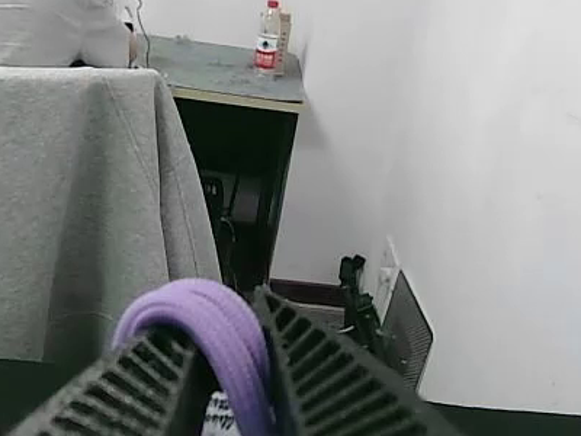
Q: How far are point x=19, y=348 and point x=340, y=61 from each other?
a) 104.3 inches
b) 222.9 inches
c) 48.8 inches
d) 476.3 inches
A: c) 48.8 inches
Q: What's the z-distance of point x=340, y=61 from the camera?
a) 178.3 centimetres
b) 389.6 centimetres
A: a) 178.3 centimetres
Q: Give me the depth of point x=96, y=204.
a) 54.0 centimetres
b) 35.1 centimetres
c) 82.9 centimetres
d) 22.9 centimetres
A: c) 82.9 centimetres
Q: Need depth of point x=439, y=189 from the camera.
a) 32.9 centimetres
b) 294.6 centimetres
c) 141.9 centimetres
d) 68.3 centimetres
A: c) 141.9 centimetres
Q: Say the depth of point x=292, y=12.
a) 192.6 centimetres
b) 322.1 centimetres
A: a) 192.6 centimetres
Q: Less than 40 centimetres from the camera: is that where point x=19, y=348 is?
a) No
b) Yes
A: a) No
